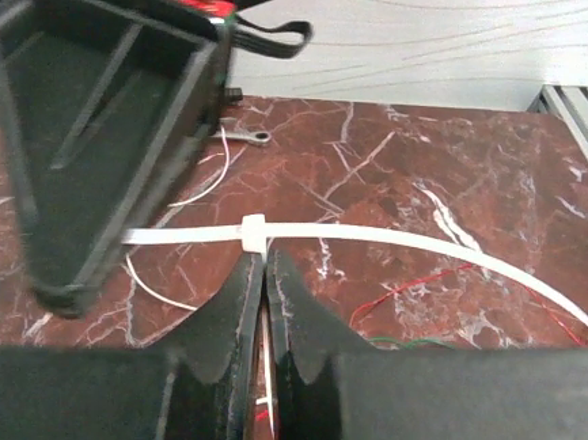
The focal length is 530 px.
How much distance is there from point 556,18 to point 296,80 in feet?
0.983

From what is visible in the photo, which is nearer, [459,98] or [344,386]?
[344,386]

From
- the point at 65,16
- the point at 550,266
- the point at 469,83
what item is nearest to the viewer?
the point at 65,16

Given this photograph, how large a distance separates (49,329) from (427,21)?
1.650ft

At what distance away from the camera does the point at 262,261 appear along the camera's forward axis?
0.438 ft

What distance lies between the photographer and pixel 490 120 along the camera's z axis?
0.572 m

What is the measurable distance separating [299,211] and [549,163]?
24.7cm

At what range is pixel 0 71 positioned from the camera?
138mm

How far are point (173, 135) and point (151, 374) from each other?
113 millimetres

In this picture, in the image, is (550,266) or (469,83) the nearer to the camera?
(550,266)

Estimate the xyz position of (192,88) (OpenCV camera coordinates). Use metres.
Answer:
(-0.028, -0.035, 0.141)

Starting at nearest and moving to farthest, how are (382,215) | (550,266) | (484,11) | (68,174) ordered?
(68,174)
(550,266)
(382,215)
(484,11)

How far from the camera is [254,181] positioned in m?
0.482

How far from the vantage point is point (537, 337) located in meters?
0.353

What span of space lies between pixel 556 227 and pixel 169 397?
459 millimetres

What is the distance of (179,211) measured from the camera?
0.447 metres

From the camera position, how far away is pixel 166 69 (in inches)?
6.01

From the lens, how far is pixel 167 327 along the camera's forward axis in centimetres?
35.2

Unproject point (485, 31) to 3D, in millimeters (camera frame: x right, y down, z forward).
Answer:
(217, -214, 603)

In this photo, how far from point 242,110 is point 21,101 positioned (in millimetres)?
453

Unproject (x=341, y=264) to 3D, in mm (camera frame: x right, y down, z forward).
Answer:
(35, 33, 401)

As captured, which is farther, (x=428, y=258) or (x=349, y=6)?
(x=349, y=6)

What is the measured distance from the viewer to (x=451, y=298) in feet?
1.238
